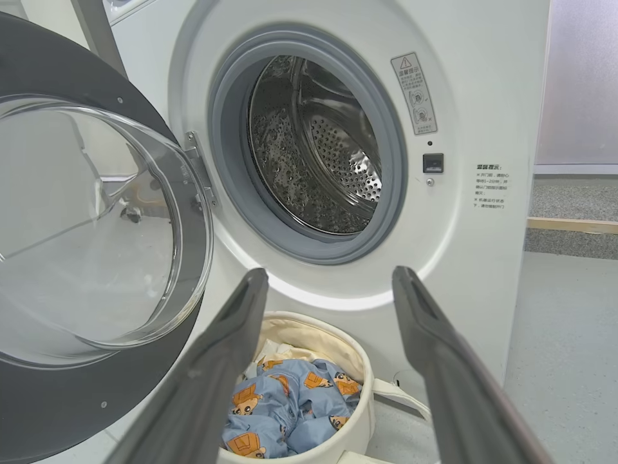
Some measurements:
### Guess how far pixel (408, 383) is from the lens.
Roughly 0.518 meters.

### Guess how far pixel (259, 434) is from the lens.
Roughly 0.406 meters.

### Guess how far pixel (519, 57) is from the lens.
Roughly 0.252 meters.

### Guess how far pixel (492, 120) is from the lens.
Roughly 0.285 meters.

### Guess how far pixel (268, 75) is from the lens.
Roughly 0.532 meters.

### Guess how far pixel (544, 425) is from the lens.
Roughly 0.506 meters.

